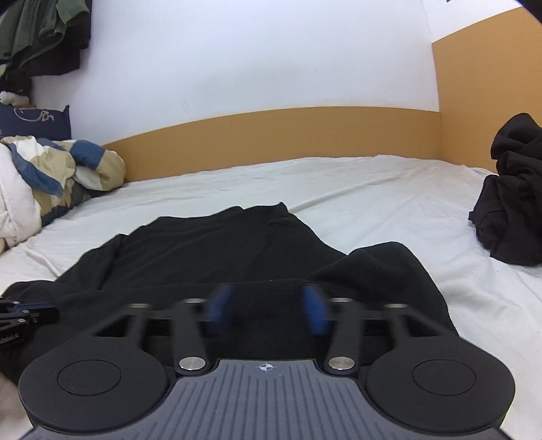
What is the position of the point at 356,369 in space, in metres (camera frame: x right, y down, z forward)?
(0.021, 0.034, 0.052)

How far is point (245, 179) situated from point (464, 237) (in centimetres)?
64.0

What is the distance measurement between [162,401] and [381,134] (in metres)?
1.096

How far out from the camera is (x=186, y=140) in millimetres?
984

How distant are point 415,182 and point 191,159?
0.855 meters

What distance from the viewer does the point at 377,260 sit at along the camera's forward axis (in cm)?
18.6

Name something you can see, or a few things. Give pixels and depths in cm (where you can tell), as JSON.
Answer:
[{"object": "navy pillow", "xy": [34, 120]}, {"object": "white bed sheet", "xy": [373, 210], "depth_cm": 43.8}, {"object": "black fleece garment", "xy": [220, 254], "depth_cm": 32.6}, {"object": "bunched patterned duvet", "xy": [51, 176]}]

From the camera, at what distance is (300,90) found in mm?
912

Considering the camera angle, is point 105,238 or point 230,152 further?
point 230,152

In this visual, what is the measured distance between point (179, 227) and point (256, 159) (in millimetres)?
640

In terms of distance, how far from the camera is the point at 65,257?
37.5 centimetres

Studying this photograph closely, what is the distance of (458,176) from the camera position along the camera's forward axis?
0.619 meters

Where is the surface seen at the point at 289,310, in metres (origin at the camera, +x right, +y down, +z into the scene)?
(0.013, 0.051, 0.152)

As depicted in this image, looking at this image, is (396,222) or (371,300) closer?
(371,300)

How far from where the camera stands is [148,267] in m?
0.302

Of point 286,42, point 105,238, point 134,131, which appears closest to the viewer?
point 105,238

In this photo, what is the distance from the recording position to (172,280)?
10.58 inches

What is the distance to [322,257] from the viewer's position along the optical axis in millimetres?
275
